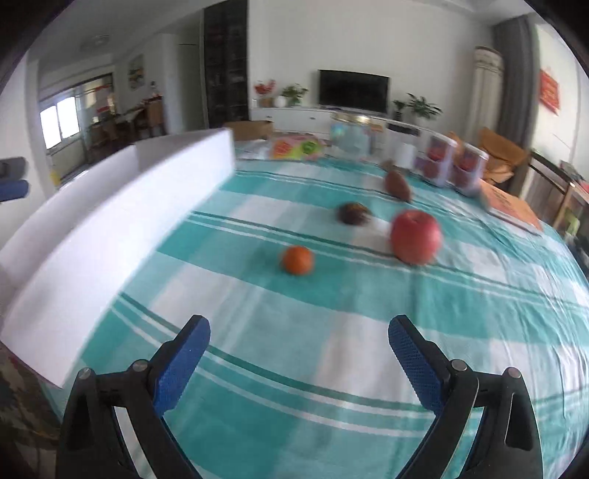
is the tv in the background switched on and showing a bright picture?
no, its screen is dark
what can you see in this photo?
a big white box, a small orange fruit, a red fruit, two brown items, some jars and packages on a checked tablecloth, with a tv, plants and chairs behind.
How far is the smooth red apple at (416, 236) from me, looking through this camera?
0.214m
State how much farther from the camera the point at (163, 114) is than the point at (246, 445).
2.863m
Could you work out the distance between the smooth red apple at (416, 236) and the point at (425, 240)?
0.011m
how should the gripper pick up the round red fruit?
gently around its sides, without squeezing hard
